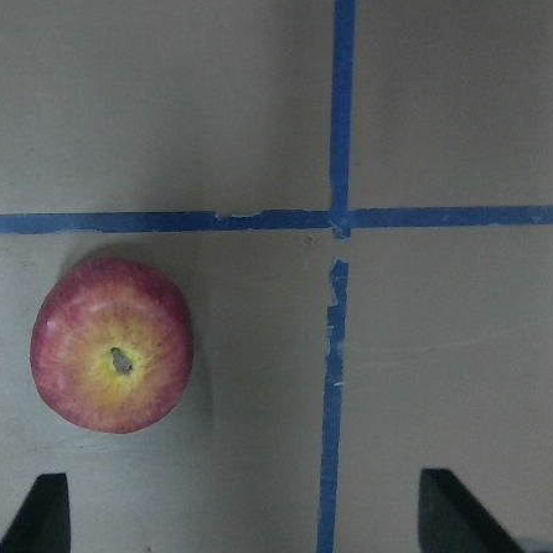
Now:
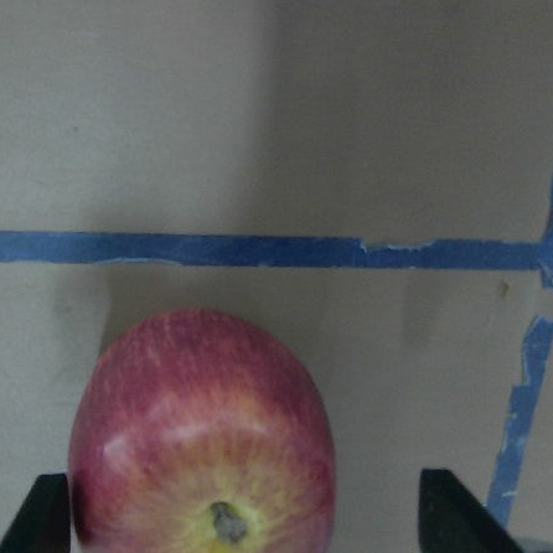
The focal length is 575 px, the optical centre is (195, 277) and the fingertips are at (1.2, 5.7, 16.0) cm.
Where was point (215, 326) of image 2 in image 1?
[118, 261]
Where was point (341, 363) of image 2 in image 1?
[209, 293]
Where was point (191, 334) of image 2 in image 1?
[102, 263]
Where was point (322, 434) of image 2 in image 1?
[176, 312]
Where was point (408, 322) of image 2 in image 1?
[251, 265]
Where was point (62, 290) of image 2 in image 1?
[28, 251]
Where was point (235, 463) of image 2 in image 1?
[120, 320]
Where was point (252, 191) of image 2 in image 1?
[145, 184]
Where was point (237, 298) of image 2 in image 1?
[138, 251]
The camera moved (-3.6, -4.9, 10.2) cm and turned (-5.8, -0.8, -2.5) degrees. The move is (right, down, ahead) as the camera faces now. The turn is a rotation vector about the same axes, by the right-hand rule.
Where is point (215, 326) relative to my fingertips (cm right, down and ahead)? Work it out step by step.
Same point in image 1: (118, 261)
Lens distortion: small
Without the rotation = (118, 261) rotated by (5.8, 0.8, 2.5) degrees = (128, 199)
Shift in y = 199 - 326 = -127 px
Pixels from centre = 199 - 277 = -78 px
Depth = (focal length × move down - pixels from centre × move ahead) / shift = (575 × (-4.9) - (-78) × 10.2) / (-127) = (-2817.5 - (-795.6)) / (-127) = -2021.9 / (-127) = 15.9 cm
Right of the camera = (x - centre x) × depth / focal length = (215 - 195) × 15.9 / 575 = 0.6 cm
Down from the camera = (y - centre y) × depth / focal length = (326 - 277) × 15.9 / 575 = 1.4 cm
Offset = (right, down, depth) - fingertips = (0.6, 1.4, 15.9) - (1.2, 5.7, 16.0) = (-0.6, -4.3, -0.1) cm
If I closed now, would that point be between the fingertips? no
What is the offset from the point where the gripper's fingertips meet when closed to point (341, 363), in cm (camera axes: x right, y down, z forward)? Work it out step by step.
Same point in image 1: (209, 293)
Lens distortion: small
Without the rotation = (209, 293) rotated by (5.8, 0.8, 2.5) degrees = (218, 235)
Shift in y = 235 - 363 = -128 px
Pixels from centre = 235 - 277 = -42 px
Depth = (focal length × move down - pixels from centre × move ahead) / shift = (575 × (-4.9) - (-42) × 10.2) / (-128) = (-2817.5 - (-428.4)) / (-128) = -2389.1 / (-128) = 18.7 cm
Right of the camera = (x - centre x) × depth / focal length = (341 - 195) × 18.7 / 575 = 4.7 cm
Down from the camera = (y - centre y) × depth / focal length = (363 - 277) × 18.7 / 575 = 2.8 cm
Offset = (right, down, depth) - fingertips = (4.7, 2.8, 18.7) - (1.2, 5.7, 16.0) = (3.5, -2.9, 2.7) cm
If I closed now, would that point be between the fingertips? no
